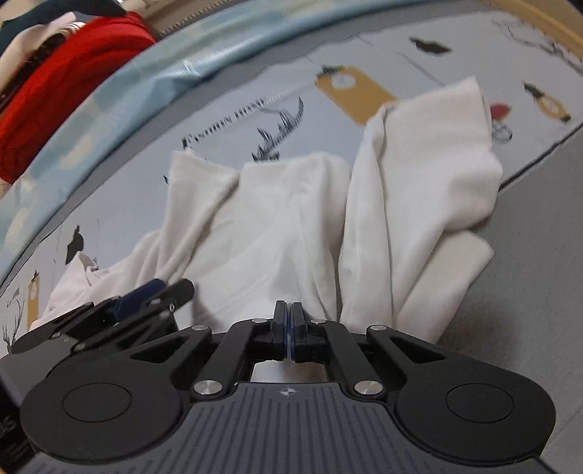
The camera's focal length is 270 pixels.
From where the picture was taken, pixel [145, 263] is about 0.23 m away.
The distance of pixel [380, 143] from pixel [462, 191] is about 0.07 m.
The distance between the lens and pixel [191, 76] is 0.37 m.
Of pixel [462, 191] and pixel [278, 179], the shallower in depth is pixel [462, 191].
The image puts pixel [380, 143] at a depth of 0.19 m.
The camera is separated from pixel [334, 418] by 0.05 m.
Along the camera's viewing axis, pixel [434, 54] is 0.26 m out.
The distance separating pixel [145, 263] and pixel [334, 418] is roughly 0.23 m.
